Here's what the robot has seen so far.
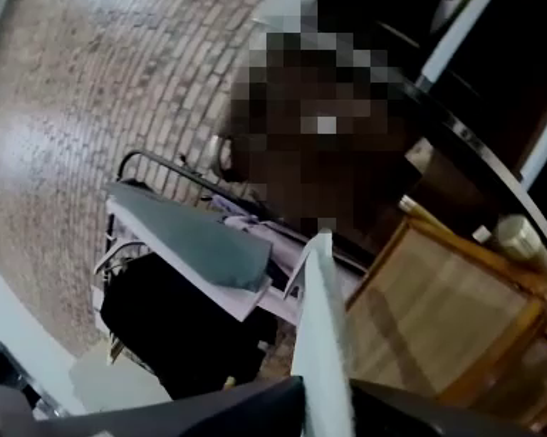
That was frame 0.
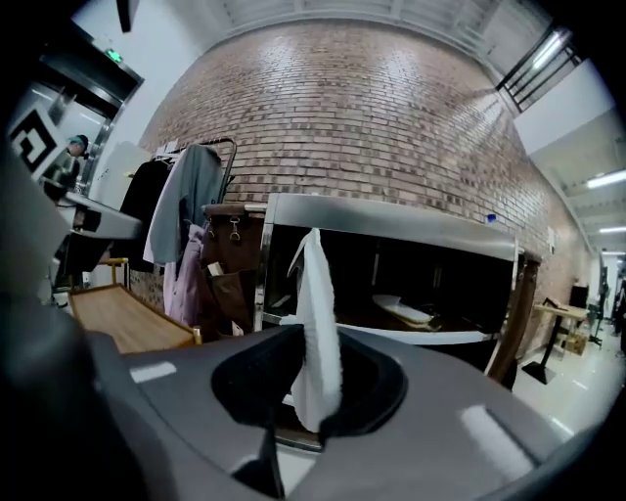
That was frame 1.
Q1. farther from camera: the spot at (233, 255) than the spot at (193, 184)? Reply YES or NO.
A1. NO

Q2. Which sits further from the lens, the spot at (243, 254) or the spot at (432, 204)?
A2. spot at (432, 204)

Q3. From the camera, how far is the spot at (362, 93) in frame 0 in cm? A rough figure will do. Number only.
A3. 35

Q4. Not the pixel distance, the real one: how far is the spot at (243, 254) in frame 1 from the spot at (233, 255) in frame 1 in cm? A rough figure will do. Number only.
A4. 3

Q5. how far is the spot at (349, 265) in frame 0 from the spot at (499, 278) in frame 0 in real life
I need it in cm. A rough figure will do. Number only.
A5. 43

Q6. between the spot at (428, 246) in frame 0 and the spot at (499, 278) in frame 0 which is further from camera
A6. spot at (428, 246) in frame 0

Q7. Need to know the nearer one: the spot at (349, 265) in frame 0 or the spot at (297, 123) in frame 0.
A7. spot at (297, 123) in frame 0

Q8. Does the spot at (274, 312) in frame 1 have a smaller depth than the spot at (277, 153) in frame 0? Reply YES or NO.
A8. YES

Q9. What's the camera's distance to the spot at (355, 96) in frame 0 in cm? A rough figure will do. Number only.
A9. 34

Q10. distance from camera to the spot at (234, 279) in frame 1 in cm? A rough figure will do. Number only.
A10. 34

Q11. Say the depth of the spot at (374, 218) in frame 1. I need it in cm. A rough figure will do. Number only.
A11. 29

